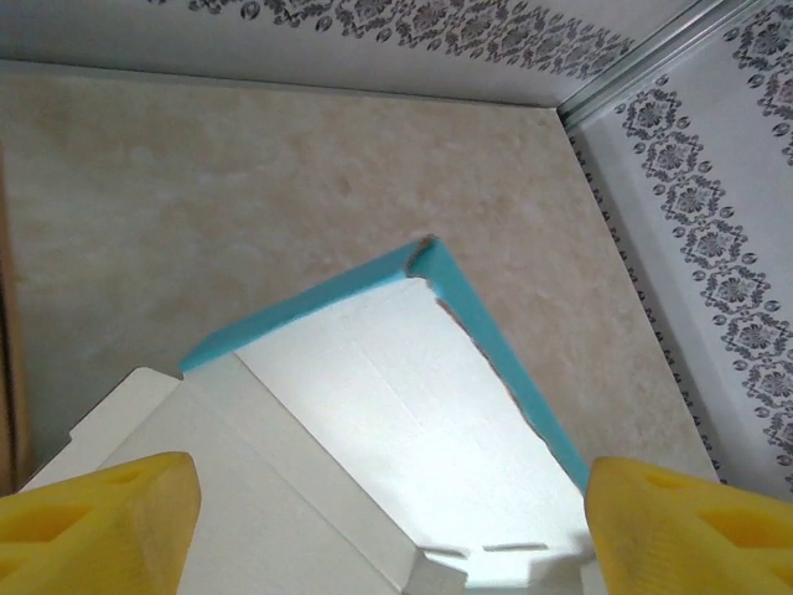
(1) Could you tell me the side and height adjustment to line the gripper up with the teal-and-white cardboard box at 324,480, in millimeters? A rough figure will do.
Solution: 39 left, then 143 down
